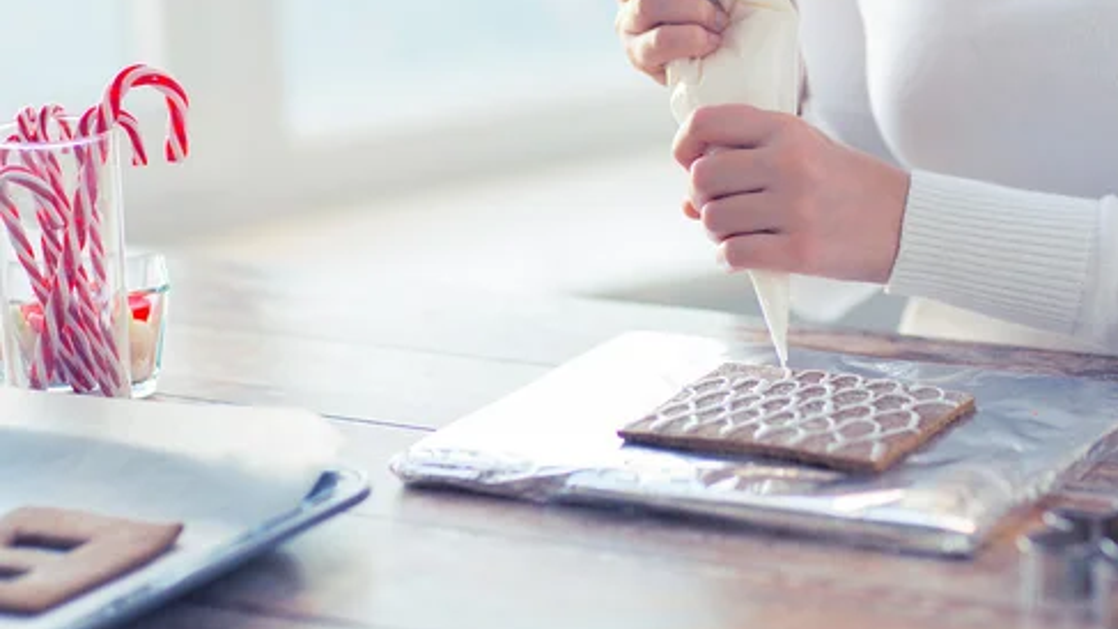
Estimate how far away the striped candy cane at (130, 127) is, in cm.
123.7
